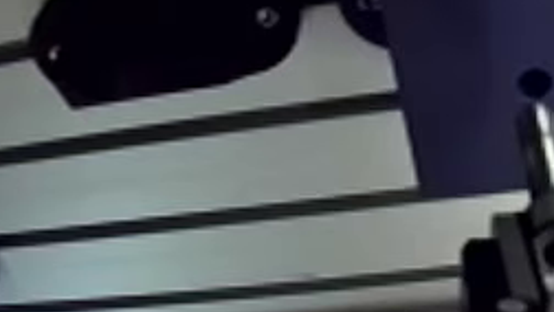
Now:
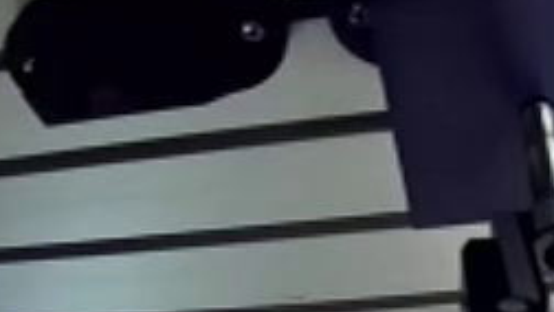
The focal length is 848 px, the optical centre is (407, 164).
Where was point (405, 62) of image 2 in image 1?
[411, 43]
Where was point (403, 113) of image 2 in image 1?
[411, 91]
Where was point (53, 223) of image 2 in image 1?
[74, 205]
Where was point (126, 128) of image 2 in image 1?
[146, 112]
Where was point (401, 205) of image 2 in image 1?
[410, 180]
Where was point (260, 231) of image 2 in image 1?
[273, 210]
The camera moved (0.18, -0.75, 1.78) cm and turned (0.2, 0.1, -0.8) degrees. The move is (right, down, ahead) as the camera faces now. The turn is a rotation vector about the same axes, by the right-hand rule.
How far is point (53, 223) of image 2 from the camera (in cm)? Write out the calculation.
Match in image 1: (74, 205)
Lens distortion: too large to triangulate
Depth by eye ≈ 34.0 cm
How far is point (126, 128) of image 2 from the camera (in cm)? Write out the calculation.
Match in image 1: (146, 112)
Lens distortion: too large to triangulate
Depth by eye ≈ 30.7 cm
